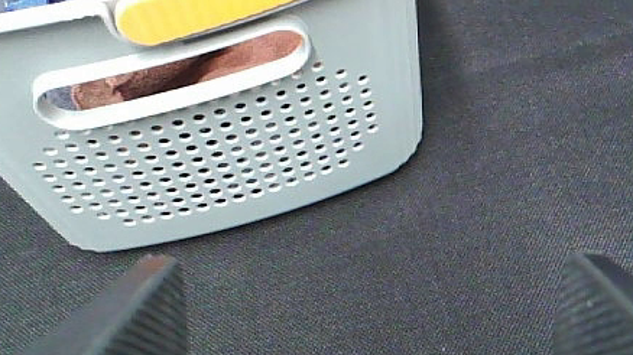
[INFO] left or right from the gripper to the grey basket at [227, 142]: Left
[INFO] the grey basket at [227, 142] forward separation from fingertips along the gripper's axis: 23 centimetres
